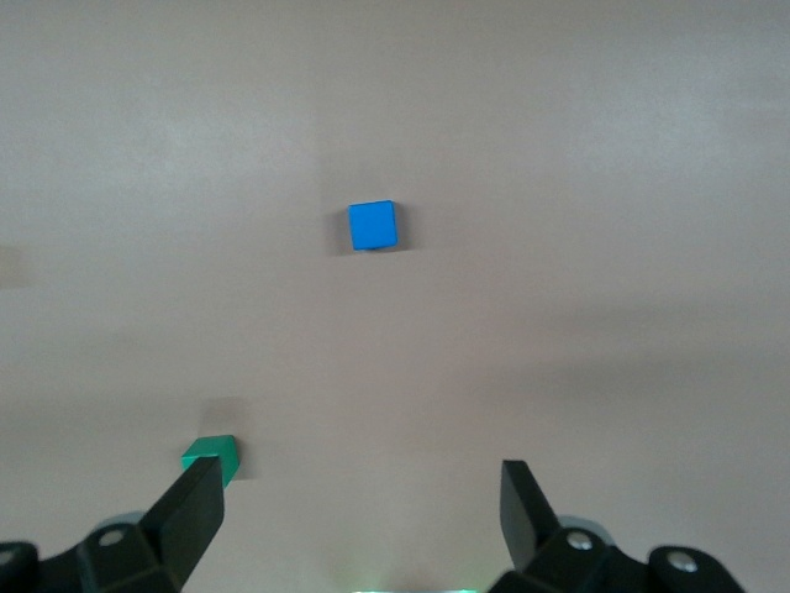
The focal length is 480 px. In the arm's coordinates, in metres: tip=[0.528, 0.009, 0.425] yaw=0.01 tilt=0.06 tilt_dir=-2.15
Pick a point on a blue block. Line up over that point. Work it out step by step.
Blue block: pixel (372, 221)
Spot straight below the gripper: (396, 290)
Offset right in the image ≈ -0.025 m
Offset up in the image ≈ 0.084 m
Image right, in the arm's axes = (cos(yaw), sin(yaw)) = (cos(0.01), sin(0.01)) = (1.000, 0.010)
Image up, in the arm's axes = (-sin(yaw), cos(yaw)) = (-0.010, 1.000)
Move = offset right · image right + offset up · image up = -0.025 · (1.000, 0.010) + 0.084 · (-0.010, 1.000) = (-0.026, 0.084) m
Goal = tip + move = (0.528, 0.009) + (-0.026, 0.084) = (0.502, 0.093) m
Distance to move = √((-0.026)² + 0.084²) = 0.088 m
Lined up before the move (within 0.02 m)? 0.088 ≥ 0.02, so no
